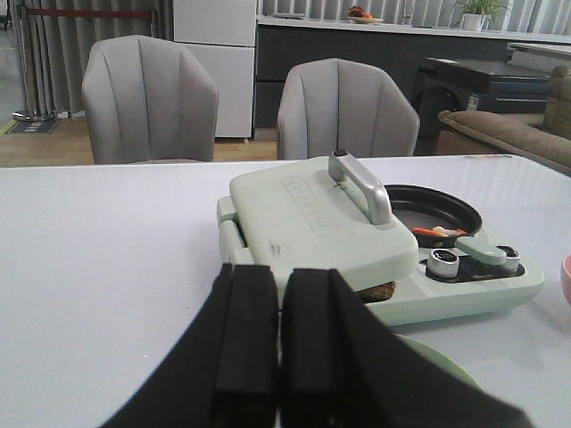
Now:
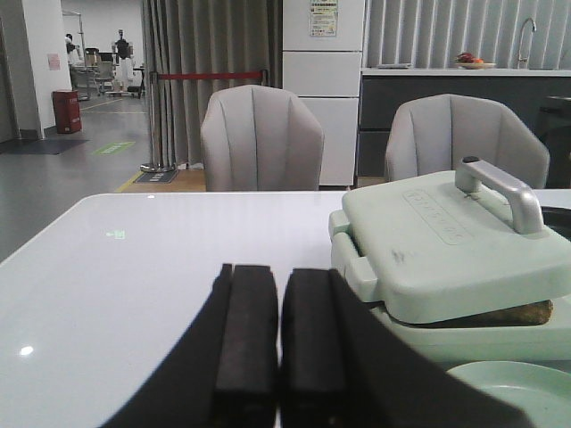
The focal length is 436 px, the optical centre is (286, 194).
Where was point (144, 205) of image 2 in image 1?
[21, 183]
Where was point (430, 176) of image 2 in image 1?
[308, 161]
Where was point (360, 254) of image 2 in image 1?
[245, 244]
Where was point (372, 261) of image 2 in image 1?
[253, 253]
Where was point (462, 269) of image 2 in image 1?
[326, 260]
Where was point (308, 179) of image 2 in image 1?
[203, 137]
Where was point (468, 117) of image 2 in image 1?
[353, 82]
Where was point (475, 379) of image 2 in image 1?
hidden
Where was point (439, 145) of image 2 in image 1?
[327, 109]
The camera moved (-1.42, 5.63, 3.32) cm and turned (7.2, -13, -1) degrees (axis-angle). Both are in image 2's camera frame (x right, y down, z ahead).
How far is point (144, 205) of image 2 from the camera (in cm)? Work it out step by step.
In image 1: (21, 183)
Lens distortion: small
With the camera's turn undone = (21, 183) rotated by (-7.2, 13, 1) degrees = (141, 233)
Disparity in y = 233 - 205 = 28 px
Pixels from centre = 233 - 194 = 39 px
Depth = (focal length * move down - pixels from centre * move ahead) / disparity = (436 * 5.63 - 39 * 3.32) / 28 = (2454.68 - 129.48) / 28 = 2325.2 / 28 = 83.0 cm
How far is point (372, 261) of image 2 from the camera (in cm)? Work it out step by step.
In image 1: (253, 253)
Lens distortion: small
With the camera's turn undone = (253, 253) rotated by (-7.2, 13, 1) degrees = (351, 311)
Disparity in y = 311 - 261 = 50 px
Pixels from centre = 311 - 194 = 117 px
Depth = (focal length * move down - pixels from centre * move ahead) / disparity = (436 * 5.63 - 117 * 3.32) / 50 = (2454.68 - 388.44) / 50 = 2066.24 / 50 = 41.3 cm
